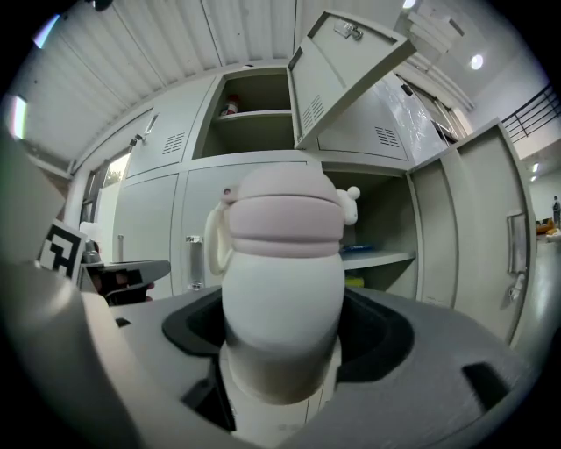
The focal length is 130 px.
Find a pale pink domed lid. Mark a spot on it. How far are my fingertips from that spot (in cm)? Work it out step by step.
Where the fingertips would meet: pixel (273, 282), depth ≈ 10.7 cm
Pale pink domed lid: pixel (285, 210), depth ≈ 6.6 cm
Ahead = object depth - fingertip depth = 6.6 - 10.7 = -4.1 cm
Right of the fingertips ≈ 0.9 cm
Down from the fingertips ≈ -5.8 cm
Total distance = √(ahead² + right² + down²) = √((-4.1)² + 0.9² + (-5.8)²) = 7.2 cm
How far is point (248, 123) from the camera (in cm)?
36.9
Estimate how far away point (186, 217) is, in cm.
23.9
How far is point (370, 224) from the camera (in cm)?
50.0
